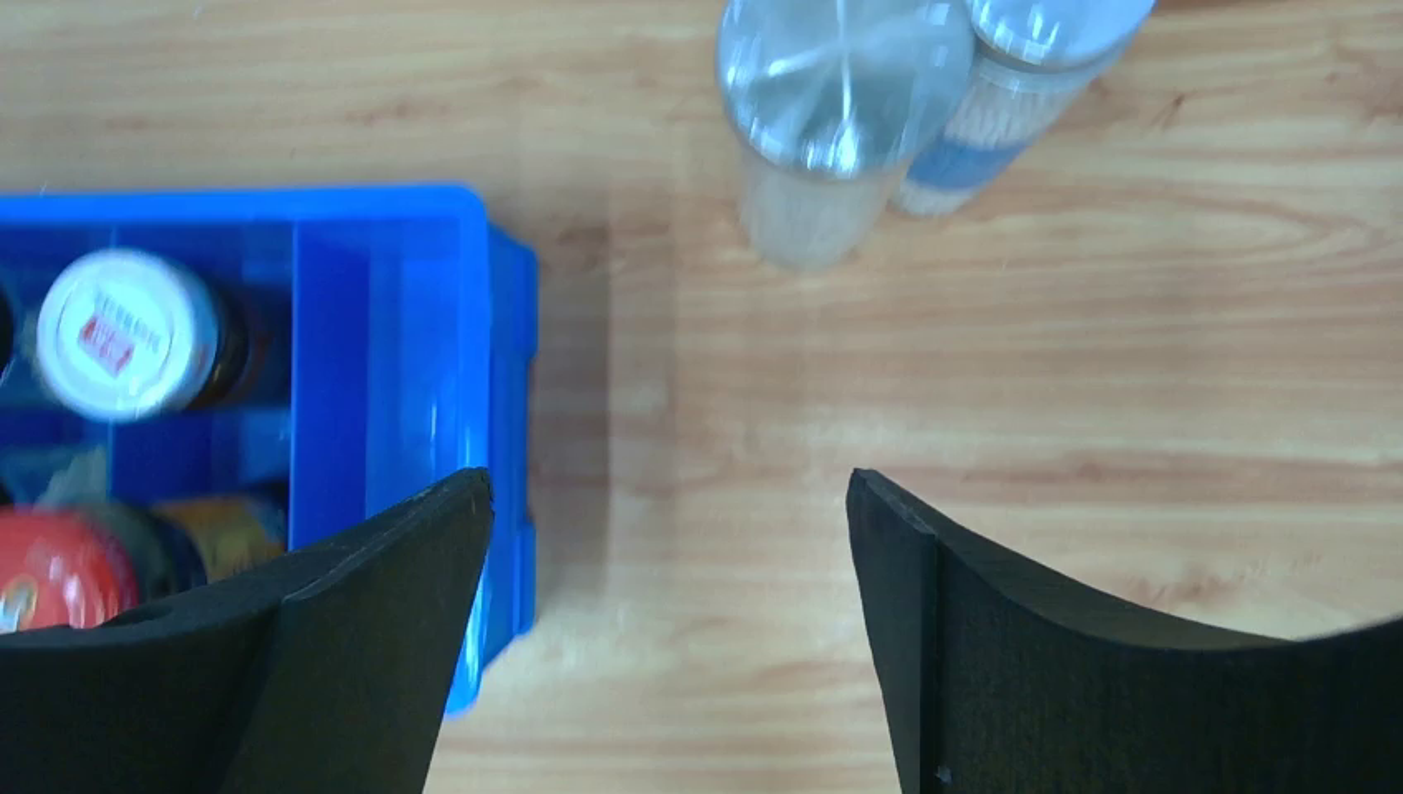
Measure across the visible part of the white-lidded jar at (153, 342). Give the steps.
True span: about 6.0 cm
Edge pixels: (137, 251), (166, 412)
Span in pixels = sqrt((166 - 137)^2 + (412 - 251)^2) = 164 px
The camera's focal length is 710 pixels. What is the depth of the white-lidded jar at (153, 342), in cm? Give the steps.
Depth = focal length * true span / span in pixels = 710 * 6.0 / 164 = 26.0 cm
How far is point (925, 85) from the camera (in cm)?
18.7
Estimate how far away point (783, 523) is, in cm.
33.7
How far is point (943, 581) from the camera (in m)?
0.09
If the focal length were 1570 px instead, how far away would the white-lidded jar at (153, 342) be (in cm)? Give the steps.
Depth = focal length * true span / span in pixels = 1570 * 6.0 / 164 = 57.4 cm
